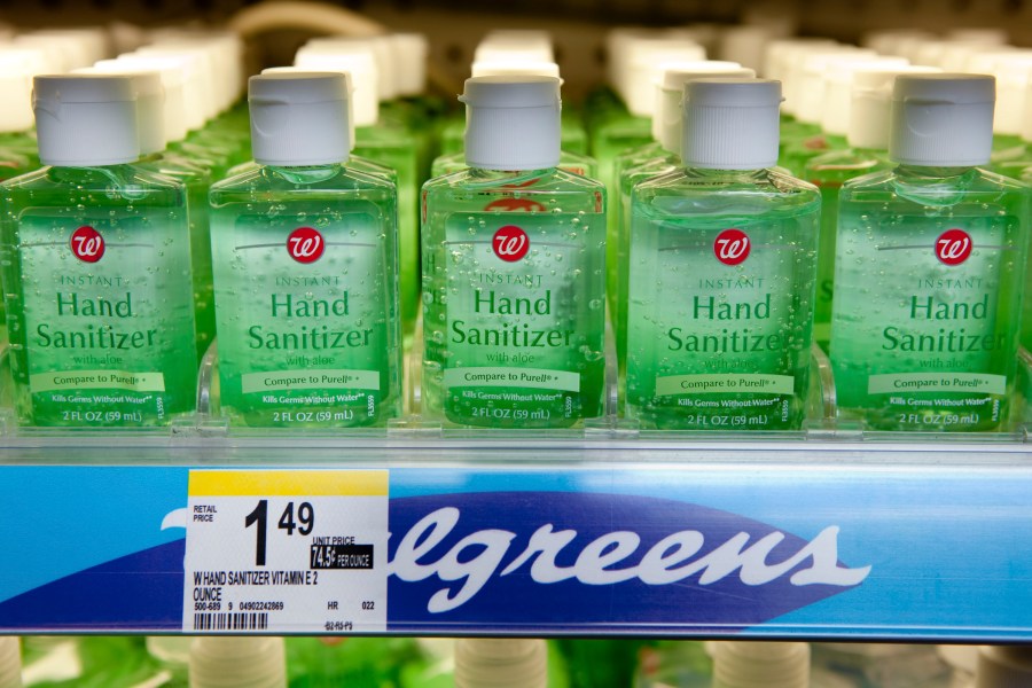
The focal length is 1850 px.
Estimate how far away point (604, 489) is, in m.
0.434
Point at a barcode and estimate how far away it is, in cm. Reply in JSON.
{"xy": [231, 622], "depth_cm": 44.1}
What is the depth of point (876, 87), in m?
0.510
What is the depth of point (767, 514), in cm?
43.3
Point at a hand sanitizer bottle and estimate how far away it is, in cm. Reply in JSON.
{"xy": [306, 268], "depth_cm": 45.5}
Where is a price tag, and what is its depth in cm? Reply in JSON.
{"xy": [286, 550], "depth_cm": 43.9}
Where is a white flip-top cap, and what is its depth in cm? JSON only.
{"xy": [85, 119], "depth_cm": 45.2}
